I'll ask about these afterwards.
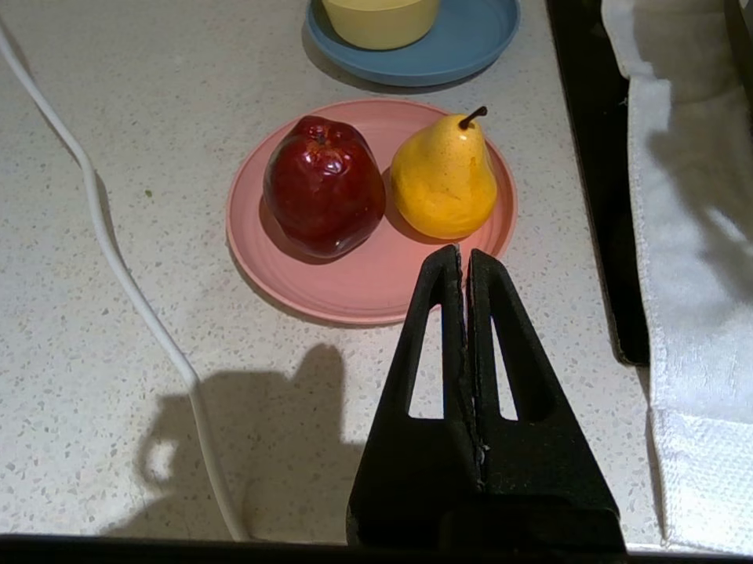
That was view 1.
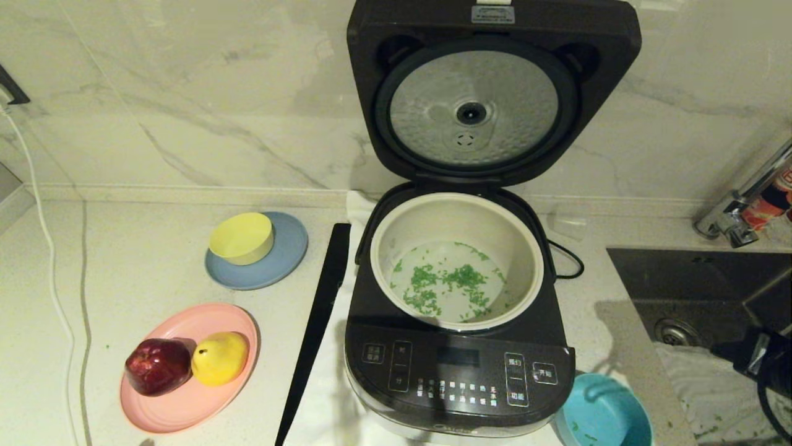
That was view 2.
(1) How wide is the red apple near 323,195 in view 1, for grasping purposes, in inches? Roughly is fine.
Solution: 3 inches
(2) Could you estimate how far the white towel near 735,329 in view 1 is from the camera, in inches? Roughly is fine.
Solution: 12 inches
